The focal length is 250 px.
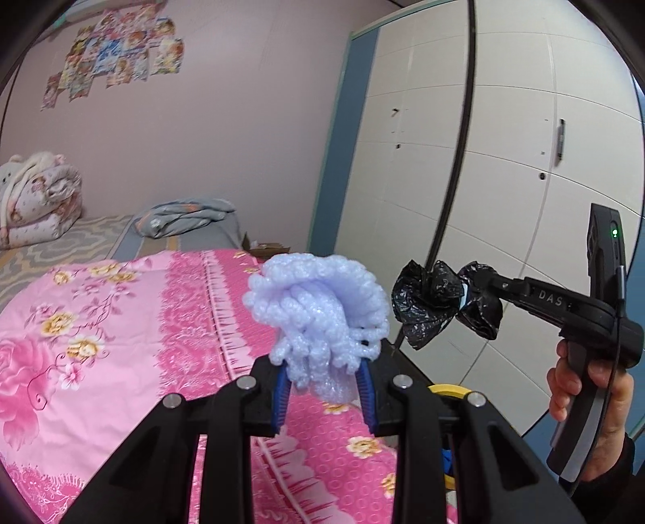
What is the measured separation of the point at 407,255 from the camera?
1.09m

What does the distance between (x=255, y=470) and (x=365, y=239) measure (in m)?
1.26

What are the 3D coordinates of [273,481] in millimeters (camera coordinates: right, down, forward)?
(-61, 255, 222)

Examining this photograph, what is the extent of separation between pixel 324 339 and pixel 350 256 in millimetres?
1434

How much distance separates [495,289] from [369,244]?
45.96 inches

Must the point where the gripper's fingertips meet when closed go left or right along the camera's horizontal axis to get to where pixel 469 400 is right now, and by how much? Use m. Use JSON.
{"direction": "right", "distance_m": 0.048}

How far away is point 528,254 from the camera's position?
590 millimetres

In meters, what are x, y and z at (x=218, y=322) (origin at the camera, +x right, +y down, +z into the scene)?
(-0.227, 0.106, 0.503)

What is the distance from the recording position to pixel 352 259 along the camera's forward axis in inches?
58.69

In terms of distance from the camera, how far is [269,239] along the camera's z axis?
185.5 cm

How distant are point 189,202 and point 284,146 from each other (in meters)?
0.79

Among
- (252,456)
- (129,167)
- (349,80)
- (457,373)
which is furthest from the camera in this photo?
(349,80)

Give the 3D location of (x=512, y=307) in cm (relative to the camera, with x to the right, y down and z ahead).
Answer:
(63.8, 11.1, 64.3)

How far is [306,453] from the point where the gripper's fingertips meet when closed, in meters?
0.26

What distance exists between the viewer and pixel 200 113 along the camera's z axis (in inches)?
48.37

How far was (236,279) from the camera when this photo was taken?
68.3cm

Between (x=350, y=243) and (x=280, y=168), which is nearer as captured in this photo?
(x=350, y=243)

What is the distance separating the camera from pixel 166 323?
1.497 ft

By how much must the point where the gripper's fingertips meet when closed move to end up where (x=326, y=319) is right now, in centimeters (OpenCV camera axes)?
(0.2, -1.8, -3.9)

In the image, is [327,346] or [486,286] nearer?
[327,346]

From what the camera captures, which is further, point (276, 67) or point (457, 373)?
point (276, 67)

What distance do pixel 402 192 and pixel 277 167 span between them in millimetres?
966

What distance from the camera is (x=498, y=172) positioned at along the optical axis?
651 millimetres

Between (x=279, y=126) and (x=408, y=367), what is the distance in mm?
1696

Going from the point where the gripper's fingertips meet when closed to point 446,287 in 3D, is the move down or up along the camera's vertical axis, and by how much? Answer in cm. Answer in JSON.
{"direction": "up", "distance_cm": 2.4}

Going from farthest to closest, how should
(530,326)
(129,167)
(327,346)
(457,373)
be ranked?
(129,167) → (457,373) → (530,326) → (327,346)

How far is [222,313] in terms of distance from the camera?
0.54 metres
